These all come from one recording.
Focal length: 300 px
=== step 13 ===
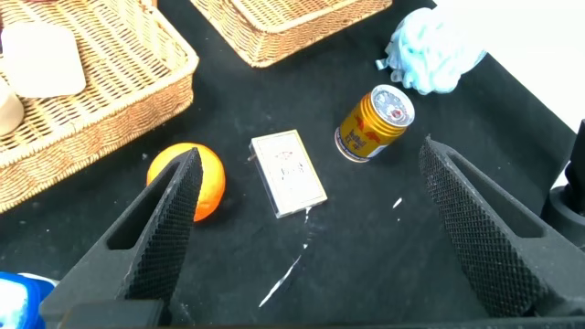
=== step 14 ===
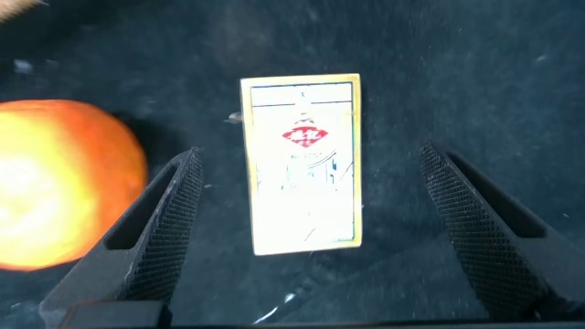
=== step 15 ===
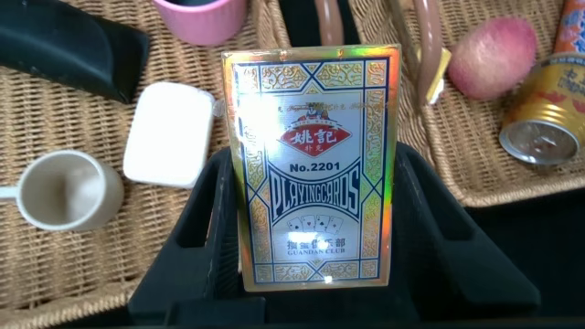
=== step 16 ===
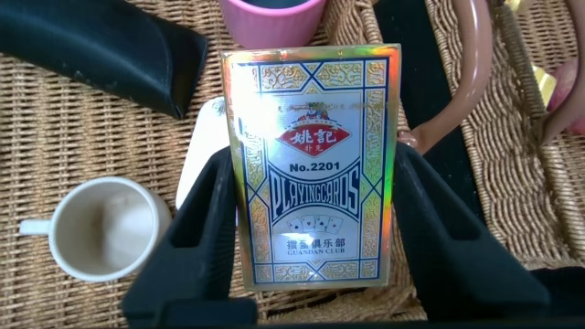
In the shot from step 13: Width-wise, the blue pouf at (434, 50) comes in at 131 mm.
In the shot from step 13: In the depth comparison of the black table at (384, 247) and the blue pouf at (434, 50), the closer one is the black table.
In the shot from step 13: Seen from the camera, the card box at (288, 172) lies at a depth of 347 mm.
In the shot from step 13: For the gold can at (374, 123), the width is 61 mm.
